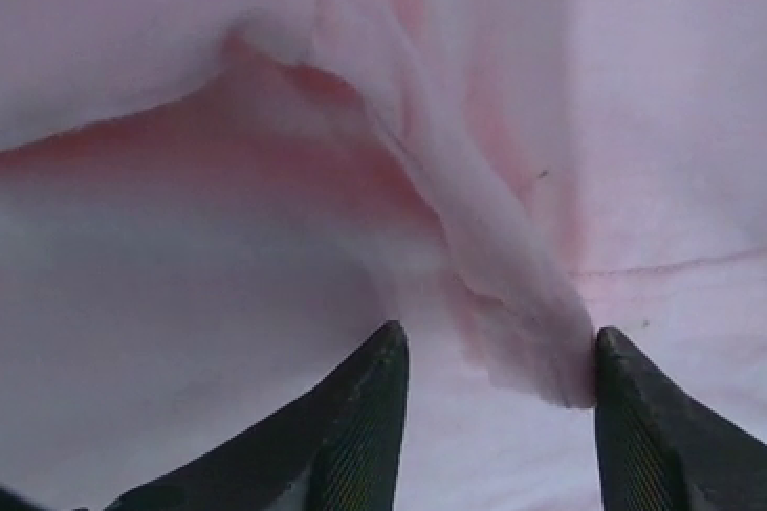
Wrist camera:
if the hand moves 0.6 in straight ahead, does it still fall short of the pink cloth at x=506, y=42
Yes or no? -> yes
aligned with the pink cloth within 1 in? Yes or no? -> no
